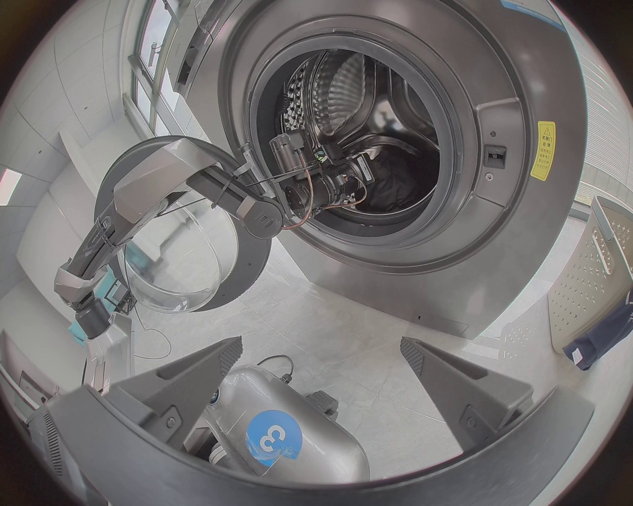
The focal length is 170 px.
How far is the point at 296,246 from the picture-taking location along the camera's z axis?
49.4 cm

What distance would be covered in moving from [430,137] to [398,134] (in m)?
0.08

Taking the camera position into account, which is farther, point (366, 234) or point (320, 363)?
point (320, 363)

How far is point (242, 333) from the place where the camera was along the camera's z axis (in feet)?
2.19

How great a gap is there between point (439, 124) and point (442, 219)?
11.3cm

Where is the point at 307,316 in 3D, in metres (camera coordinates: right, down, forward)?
(-0.036, 0.236, 0.612)

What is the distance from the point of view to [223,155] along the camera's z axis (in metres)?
0.28

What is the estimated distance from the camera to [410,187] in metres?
0.32

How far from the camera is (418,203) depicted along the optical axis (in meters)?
0.26

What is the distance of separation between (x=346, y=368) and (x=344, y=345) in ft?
0.23

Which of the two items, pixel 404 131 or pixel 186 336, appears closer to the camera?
pixel 404 131

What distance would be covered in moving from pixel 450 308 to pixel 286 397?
369 mm

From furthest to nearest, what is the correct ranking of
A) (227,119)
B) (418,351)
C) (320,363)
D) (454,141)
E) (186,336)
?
1. (186,336)
2. (320,363)
3. (227,119)
4. (454,141)
5. (418,351)

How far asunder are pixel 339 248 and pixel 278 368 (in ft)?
1.50

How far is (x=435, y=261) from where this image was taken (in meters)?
0.24

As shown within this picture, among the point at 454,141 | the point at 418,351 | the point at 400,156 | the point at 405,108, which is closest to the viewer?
the point at 418,351

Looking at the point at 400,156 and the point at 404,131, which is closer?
the point at 404,131

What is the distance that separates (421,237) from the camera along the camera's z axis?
0.23 metres

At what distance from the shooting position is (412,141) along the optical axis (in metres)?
0.34

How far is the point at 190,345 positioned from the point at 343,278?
35.49 inches

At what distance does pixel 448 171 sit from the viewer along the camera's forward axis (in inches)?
5.43

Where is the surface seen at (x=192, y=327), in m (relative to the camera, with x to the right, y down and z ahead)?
(-0.719, 0.432, 0.803)

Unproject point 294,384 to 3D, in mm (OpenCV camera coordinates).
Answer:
(-70, 415, 450)
